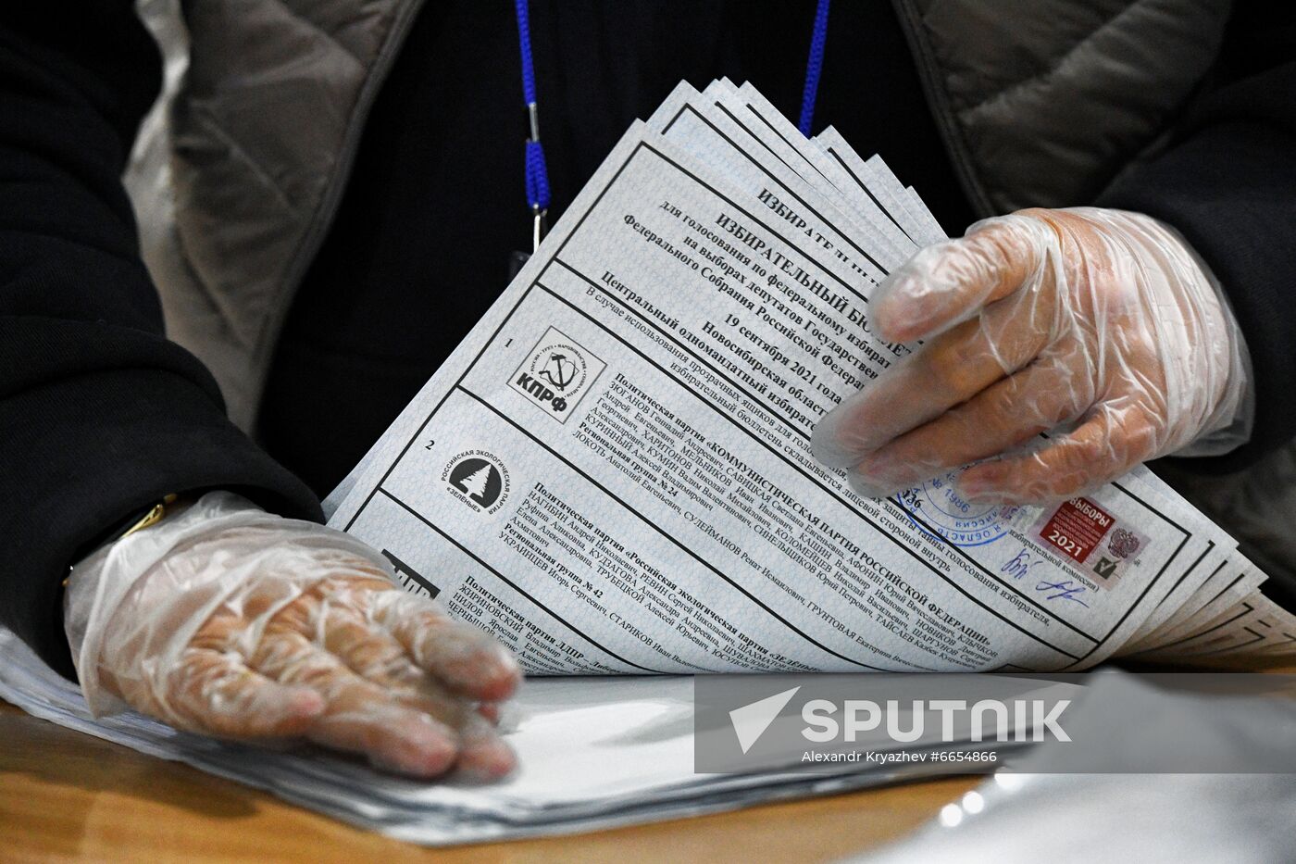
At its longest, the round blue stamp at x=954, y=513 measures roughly 1.8 inches.
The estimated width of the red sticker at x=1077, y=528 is 0.9 inches.
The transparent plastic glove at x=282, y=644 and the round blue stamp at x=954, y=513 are 10.0 inches apart.
